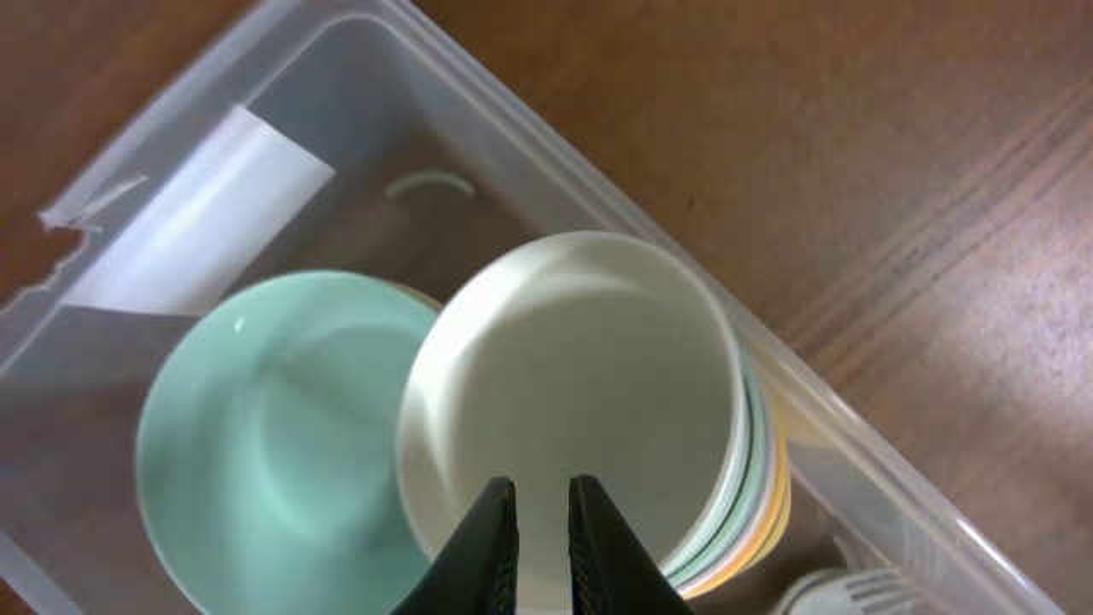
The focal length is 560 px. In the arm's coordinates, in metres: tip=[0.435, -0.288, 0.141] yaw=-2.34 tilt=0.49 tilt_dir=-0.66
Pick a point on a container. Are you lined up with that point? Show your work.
Container: pixel (335, 151)
Where the gripper would land: (566, 399)
Offset right in the image: about -0.090 m
Offset up in the image: about 0.098 m
Image right, in the arm's axes = (cos(yaw), sin(yaw)) = (cos(-2.34), sin(-2.34)) = (-0.696, -0.718)
Image up, in the arm's axes = (-sin(yaw), cos(yaw)) = (0.718, -0.696)
Move = offset right * image right + offset up * image up = -0.090 * (-0.696, -0.718) + 0.098 * (0.718, -0.696) = (0.133, -0.004) m
Goal = tip + move = (0.435, -0.288) + (0.133, -0.004) = (0.568, -0.292) m
Distance to move = sqrt(0.133^2 + (-0.004)^2) = 0.133 m
Lined up (within 0.02 m)? 0.133 >= 0.02, so no
